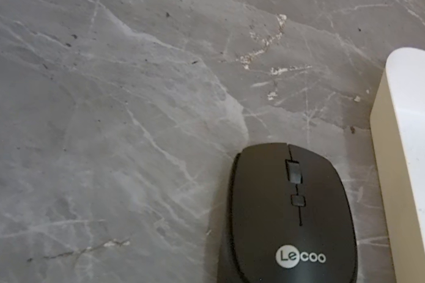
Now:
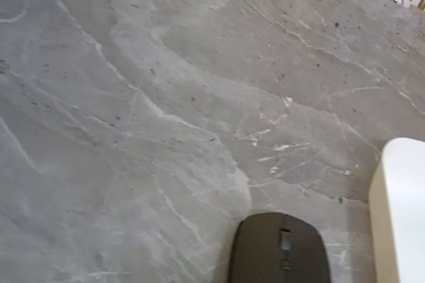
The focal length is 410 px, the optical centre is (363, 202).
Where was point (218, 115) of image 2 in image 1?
[200, 33]
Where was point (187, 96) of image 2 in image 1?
[160, 12]
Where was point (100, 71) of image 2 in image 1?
out of view
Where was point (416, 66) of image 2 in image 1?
out of view
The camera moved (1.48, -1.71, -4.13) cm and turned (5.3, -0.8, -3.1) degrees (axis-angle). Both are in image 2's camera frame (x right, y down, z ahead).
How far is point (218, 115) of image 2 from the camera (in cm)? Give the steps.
Match in image 1: (200, 33)
Lens distortion: small, but non-square pixels can throw off triangulation
Estimated depth ≈ 29.5 cm
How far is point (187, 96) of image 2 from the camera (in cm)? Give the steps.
Match in image 1: (160, 12)
Lens distortion: small, but non-square pixels can throw off triangulation
Estimated depth ≈ 29.1 cm
